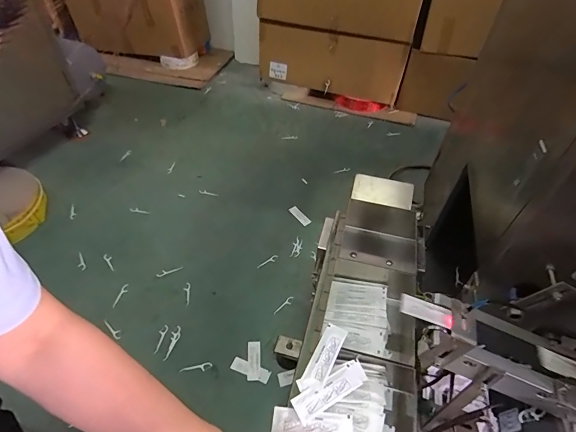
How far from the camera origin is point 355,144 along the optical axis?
5.089 feet

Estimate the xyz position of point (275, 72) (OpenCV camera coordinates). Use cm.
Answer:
(-6.6, -75.5, 179.7)

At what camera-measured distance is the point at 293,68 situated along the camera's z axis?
173.2cm

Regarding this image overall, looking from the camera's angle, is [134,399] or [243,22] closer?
[134,399]

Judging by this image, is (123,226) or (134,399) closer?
(134,399)

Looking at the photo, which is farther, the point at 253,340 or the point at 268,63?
the point at 268,63

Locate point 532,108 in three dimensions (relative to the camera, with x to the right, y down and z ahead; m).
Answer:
(0.902, -0.398, 1.229)

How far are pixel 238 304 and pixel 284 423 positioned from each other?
1.809 feet

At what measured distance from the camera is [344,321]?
20.96 inches

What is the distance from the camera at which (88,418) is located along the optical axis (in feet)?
1.001

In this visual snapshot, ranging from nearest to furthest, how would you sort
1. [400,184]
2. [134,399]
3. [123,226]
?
[134,399], [400,184], [123,226]

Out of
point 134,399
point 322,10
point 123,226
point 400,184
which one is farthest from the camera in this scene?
point 322,10

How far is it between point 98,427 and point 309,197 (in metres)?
1.010

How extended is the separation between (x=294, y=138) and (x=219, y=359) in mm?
1014

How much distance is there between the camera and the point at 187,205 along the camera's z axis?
1229 millimetres

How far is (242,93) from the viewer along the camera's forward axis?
6.133 ft

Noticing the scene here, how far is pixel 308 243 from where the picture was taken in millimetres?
1090

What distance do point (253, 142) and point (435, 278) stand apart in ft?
3.254

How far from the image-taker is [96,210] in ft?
3.856

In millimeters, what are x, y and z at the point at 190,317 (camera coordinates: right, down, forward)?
(-254, 268, 908)

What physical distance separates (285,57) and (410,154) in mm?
811

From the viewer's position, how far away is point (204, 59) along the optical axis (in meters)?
2.043

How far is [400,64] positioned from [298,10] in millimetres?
537
